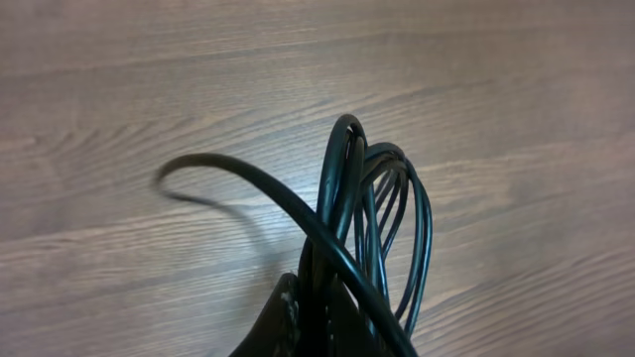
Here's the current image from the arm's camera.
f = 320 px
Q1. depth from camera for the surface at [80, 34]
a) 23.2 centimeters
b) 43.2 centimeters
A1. b)

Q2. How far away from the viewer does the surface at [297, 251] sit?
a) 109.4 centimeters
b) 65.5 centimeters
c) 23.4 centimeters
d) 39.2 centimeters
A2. d)

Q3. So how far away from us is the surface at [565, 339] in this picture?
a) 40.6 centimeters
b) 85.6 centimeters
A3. a)

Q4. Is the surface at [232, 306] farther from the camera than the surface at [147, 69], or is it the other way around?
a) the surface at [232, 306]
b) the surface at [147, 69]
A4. b)

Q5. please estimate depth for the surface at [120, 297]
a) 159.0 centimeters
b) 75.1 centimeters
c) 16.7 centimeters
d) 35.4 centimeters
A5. d)

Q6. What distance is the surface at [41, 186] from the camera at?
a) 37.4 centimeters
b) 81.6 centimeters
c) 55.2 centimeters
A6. a)

